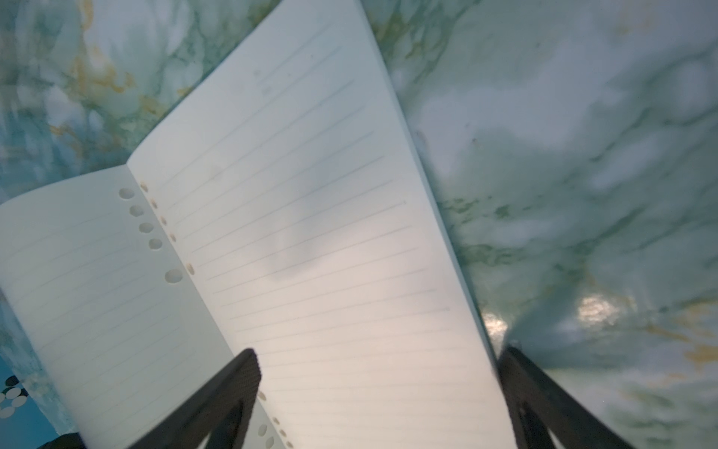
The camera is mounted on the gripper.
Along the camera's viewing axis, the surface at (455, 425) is 0.113 m out.
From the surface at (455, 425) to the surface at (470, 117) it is 0.122 m.
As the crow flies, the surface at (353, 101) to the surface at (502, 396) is 0.121 m.
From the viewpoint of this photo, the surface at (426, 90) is 0.080 m away.
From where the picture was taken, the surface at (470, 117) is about 0.078 m away.
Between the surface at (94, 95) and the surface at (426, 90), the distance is 0.180 m.
